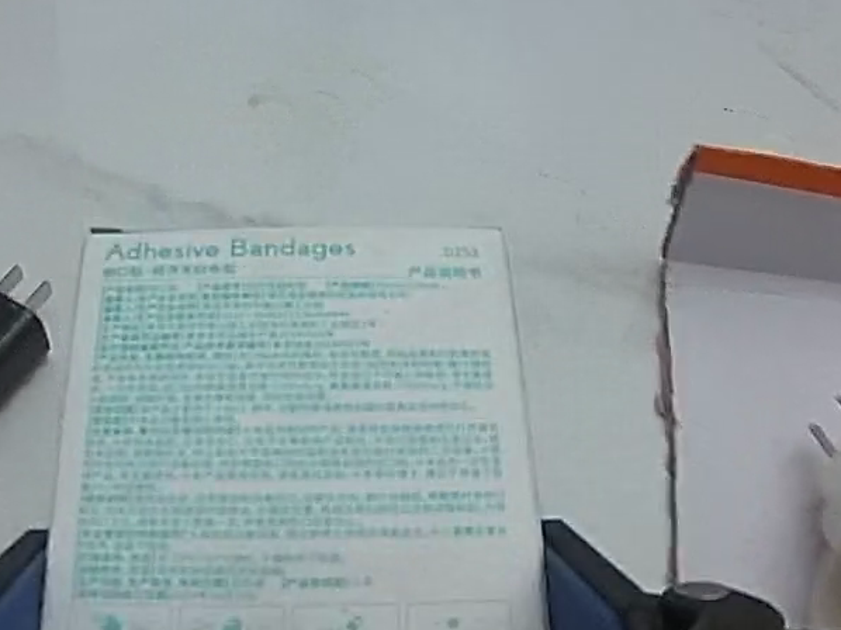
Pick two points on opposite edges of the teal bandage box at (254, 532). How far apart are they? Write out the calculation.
True span ≈ 6.1 cm
Edge pixels: (51, 533), (539, 531)
Span in the image = √((539 - 51)² + (533 - 531)²) = 488 px
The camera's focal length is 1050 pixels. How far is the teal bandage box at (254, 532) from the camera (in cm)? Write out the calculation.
Depth = focal length × true span / span in the image = 1050 × 6.1 / 488 = 13.1 cm
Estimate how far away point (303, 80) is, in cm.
40.0
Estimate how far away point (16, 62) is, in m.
0.414
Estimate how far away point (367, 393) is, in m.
0.137
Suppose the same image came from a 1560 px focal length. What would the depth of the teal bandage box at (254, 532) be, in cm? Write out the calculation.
Depth = focal length × true span / span in the image = 1560 × 6.1 / 488 = 19.5 cm
